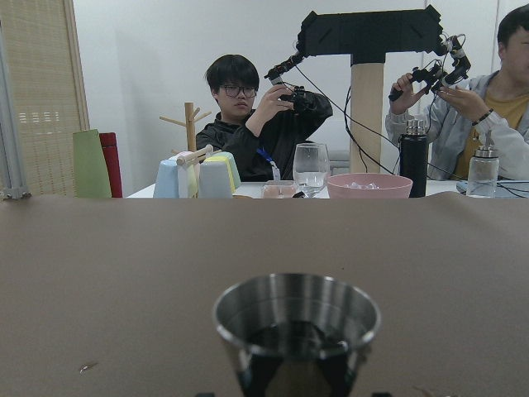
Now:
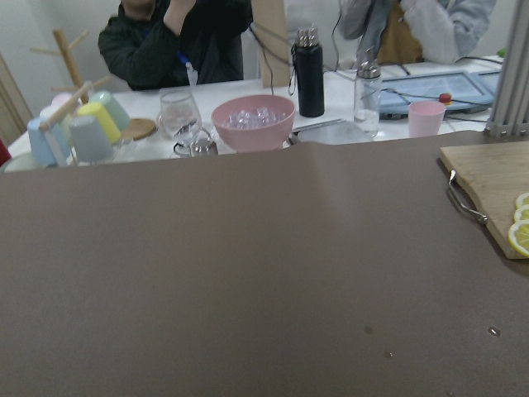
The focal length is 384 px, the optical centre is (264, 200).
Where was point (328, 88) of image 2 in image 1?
hidden
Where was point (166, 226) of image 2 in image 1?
[325, 233]
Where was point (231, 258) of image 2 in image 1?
[419, 256]
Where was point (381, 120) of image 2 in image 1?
hidden
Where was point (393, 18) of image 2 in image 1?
[469, 141]
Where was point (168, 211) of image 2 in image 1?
[321, 225]
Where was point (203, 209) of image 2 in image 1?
[361, 225]
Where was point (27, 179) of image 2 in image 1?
[158, 202]
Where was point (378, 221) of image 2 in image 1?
out of view
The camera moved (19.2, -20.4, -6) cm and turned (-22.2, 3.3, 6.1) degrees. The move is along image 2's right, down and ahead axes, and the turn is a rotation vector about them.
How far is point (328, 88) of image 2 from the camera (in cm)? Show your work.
Match in image 1: hidden, so can't triangulate
Estimated depth ~ 118.8 cm
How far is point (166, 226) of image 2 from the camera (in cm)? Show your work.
Match in image 1: (325, 233)
Lens distortion: small
Without the rotation = (325, 233) rotated by (22.2, -3.3, -6.1) degrees = (300, 75)
Disparity in y = 75 - 226 = -151 px
Pixels from centre = 75 - 200 = -125 px
Depth = (focal length * move down - pixels from centre * move ahead) / disparity = (384 * (-20.4) - (-125) * (-6)) / (-151) = (-7833.6 - 750) / (-151) = -8583.6 / (-151) = 56.8 cm
